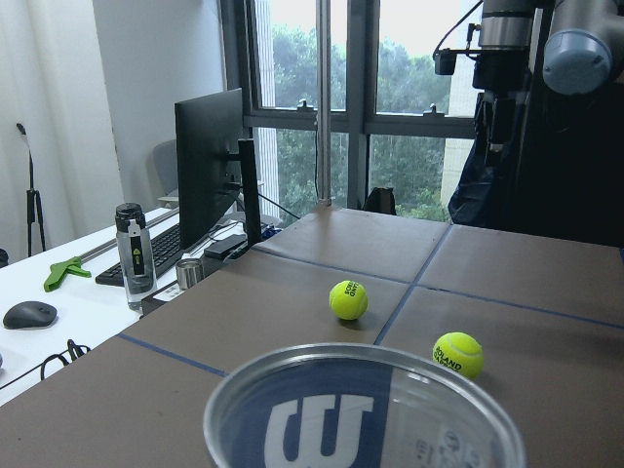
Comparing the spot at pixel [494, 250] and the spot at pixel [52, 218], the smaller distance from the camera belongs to the spot at pixel [494, 250].
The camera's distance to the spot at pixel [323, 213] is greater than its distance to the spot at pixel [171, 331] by 603mm.
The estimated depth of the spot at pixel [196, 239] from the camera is 1071mm.
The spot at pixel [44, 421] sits 575mm from the camera.
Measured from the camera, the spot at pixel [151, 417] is 582mm away.
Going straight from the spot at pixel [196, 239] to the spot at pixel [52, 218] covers 1828mm.
